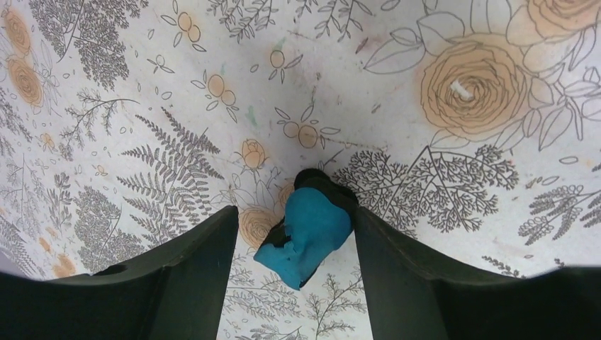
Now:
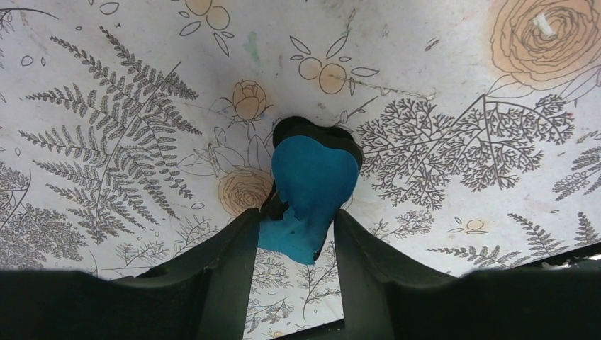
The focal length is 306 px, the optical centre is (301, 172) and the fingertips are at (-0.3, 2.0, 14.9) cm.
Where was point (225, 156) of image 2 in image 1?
[240, 196]
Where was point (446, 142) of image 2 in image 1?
[406, 186]
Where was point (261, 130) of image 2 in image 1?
[264, 176]
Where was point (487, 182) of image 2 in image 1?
[453, 224]
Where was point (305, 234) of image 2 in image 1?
[298, 264]
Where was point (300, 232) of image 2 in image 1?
[294, 261]
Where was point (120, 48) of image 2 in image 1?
[172, 120]
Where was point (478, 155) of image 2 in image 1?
[437, 198]
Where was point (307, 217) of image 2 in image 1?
[303, 251]
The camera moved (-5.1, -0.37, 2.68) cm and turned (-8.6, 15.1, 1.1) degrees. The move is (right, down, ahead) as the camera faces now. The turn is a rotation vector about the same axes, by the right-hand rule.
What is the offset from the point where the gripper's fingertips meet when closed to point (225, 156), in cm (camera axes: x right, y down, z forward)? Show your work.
In image 1: (240, 196)
Lens distortion: small
Corrected for the turn = (240, 196) rotated by (8.6, -15.1, -1.1) degrees = (149, 152)
Shift in x = 149 - 225 = -76 px
Pixels from centre = 149 - 301 = -152 px
Depth = (focal length × move right - pixels from centre × move ahead) / shift = (306 × (-5.1) - (-152) × 2.68) / (-76) = (-1560.6 - (-407.36)) / (-76) = -1153.24 / (-76) = 15.2 cm
Right of the camera = (x - centre x) × depth / focal length = (225 - 301) × 15.2 / 306 = -3.8 cm
Down from the camera = (y - centre y) × depth / focal length = (156 - 172) × 15.2 / 306 = -0.8 cm
Offset = (right, down, depth) - fingertips = (-3.8, -0.8, 15.2) - (-0.3, 2.0, 14.9) = (-3.5, -2.8, 0.3) cm
Is that point where the fingertips would close? no
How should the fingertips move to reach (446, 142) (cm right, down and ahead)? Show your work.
In image 1: (406, 186)
Lens distortion: small
Corrected for the turn = (406, 186) rotated by (8.6, -15.1, -1.1) degrees = (321, 139)
Shift in x = 321 - 446 = -125 px
Pixels from centre = 321 - 301 = 20 px
Depth = (focal length × move right - pixels from centre × move ahead) / shift = (306 × (-5.1) - 20 × 2.68) / (-125) = (-1560.6 - 53.6) / (-125) = -1614.2 / (-125) = 12.9 cm
Right of the camera = (x - centre x) × depth / focal length = (446 - 301) × 12.9 / 306 = 6.1 cm
Down from the camera = (y - centre y) × depth / focal length = (142 - 172) × 12.9 / 306 = -1.3 cm
Offset = (right, down, depth) - fingertips = (6.1, -1.3, 12.9) - (-0.3, 2.0, 14.9) = (6.4, -3.3, -2.0) cm
Is that point where the fingertips would close? no
